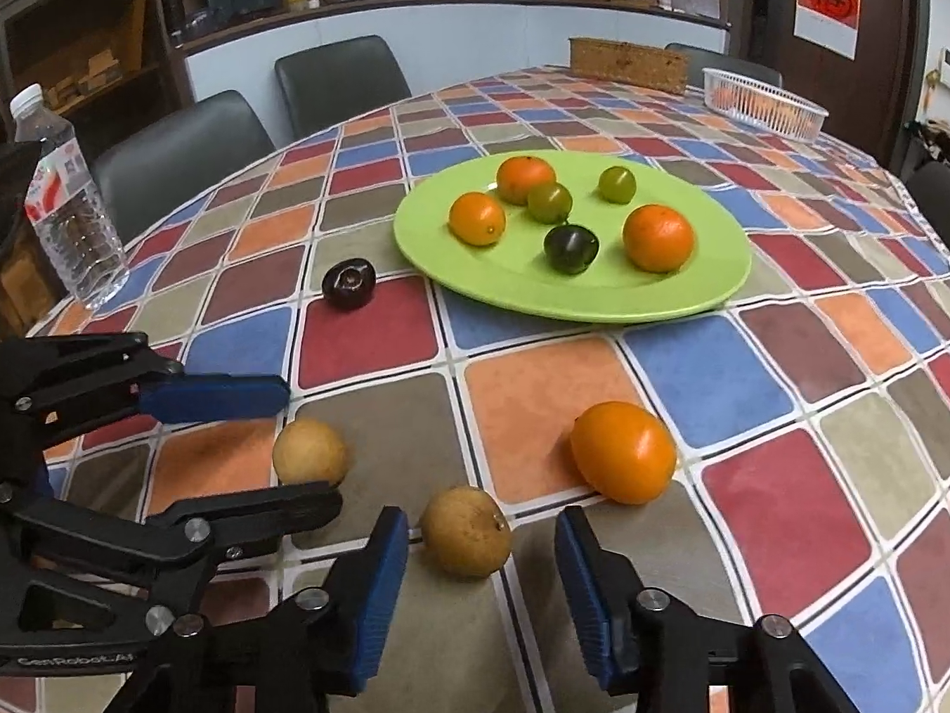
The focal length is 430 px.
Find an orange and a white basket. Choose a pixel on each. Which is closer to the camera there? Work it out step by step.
Orange: pixel (625, 453), depth ≈ 12.8 cm
White basket: pixel (750, 101), depth ≈ 51.6 cm
Depths: 12.8 < 51.6
Closer: orange
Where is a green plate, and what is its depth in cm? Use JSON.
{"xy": [511, 275], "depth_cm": 20.9}
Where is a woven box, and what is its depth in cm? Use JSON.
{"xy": [644, 66], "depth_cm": 64.8}
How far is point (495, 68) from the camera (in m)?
1.394
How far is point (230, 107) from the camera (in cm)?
63.3
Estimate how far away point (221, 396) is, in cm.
13.9
